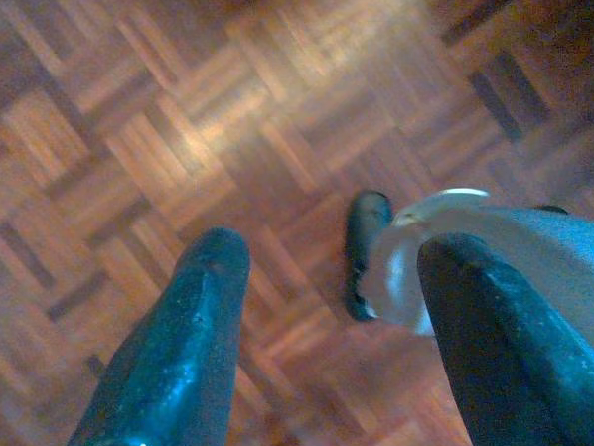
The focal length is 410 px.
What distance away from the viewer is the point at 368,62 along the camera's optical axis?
2.007ft

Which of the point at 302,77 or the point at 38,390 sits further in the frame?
the point at 38,390

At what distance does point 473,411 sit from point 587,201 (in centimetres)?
70.1

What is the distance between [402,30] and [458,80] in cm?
11.6

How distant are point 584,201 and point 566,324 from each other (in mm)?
700

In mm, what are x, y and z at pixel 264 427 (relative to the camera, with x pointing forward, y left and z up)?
(685, 57, -355)

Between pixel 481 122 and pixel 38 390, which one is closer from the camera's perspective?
pixel 481 122

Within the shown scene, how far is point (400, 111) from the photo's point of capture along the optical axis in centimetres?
61.9

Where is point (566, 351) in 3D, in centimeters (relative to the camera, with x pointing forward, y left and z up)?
(5.8, -4.0, -1.9)

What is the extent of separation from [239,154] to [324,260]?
0.719 feet

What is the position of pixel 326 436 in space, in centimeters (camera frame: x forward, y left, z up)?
(68.5, -5.0, -37.2)

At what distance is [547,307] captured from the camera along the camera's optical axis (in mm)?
64

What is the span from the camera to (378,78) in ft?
2.02

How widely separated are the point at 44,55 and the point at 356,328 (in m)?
0.67

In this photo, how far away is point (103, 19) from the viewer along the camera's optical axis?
0.63m

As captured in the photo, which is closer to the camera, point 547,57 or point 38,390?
point 547,57

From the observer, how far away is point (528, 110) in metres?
0.61

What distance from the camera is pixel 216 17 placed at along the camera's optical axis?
2.040 feet

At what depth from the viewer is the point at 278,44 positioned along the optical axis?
0.62 meters

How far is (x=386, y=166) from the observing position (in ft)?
2.07

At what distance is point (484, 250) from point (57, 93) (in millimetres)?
735
